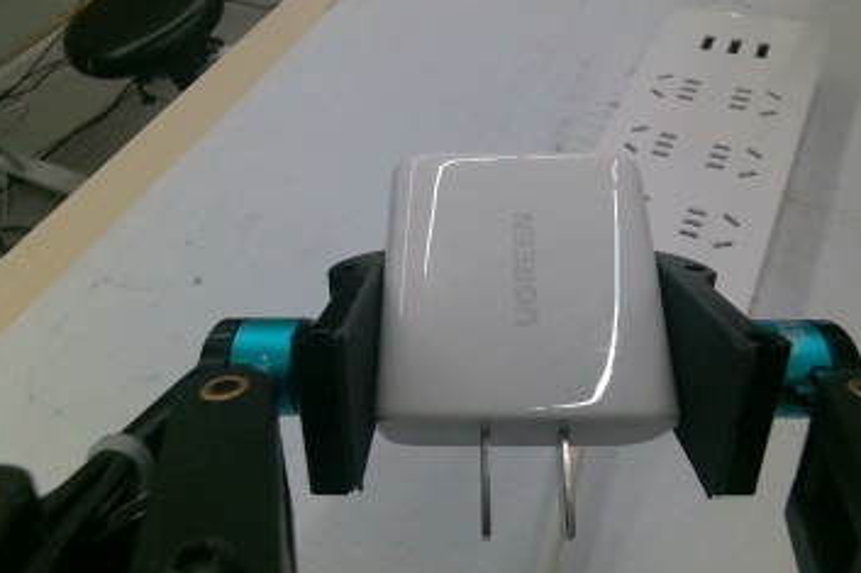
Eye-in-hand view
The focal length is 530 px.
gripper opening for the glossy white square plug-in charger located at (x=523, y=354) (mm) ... 49
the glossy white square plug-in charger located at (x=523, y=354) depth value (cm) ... 9
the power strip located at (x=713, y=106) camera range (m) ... 0.26
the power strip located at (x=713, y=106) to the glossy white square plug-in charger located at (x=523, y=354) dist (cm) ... 23
